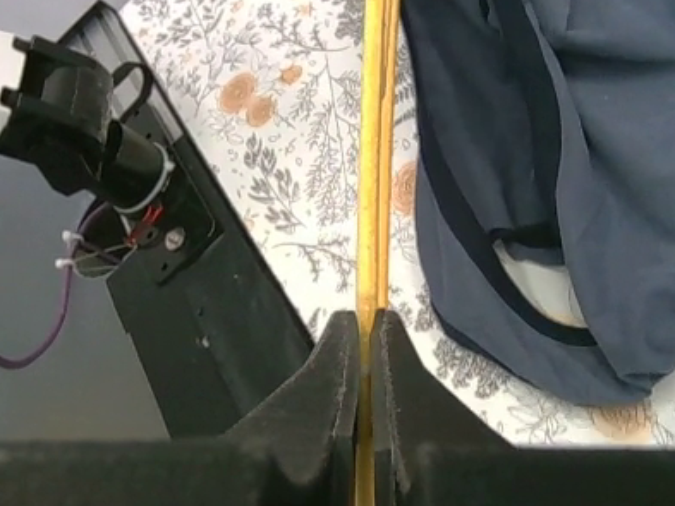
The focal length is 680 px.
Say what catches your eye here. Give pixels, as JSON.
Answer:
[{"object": "hanger", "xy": [378, 78]}]

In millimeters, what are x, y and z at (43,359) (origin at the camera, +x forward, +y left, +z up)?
(579, 246, -89)

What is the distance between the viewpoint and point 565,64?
0.345 metres

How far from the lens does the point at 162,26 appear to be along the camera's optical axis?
2.253ft

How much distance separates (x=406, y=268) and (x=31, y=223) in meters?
0.426

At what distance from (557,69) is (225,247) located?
29.0 centimetres

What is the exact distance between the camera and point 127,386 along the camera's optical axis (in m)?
0.513

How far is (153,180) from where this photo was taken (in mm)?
556

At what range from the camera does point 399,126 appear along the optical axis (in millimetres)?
466

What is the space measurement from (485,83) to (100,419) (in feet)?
1.210

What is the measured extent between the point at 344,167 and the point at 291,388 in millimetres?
390

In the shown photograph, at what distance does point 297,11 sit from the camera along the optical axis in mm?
578

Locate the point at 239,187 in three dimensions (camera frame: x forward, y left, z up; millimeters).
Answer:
(531, 76, 51)

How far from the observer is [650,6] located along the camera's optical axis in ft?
1.026

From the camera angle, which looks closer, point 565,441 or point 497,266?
point 565,441

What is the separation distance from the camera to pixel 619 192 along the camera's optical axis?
303 millimetres

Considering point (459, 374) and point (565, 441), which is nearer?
point (565, 441)

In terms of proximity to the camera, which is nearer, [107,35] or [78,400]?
[78,400]
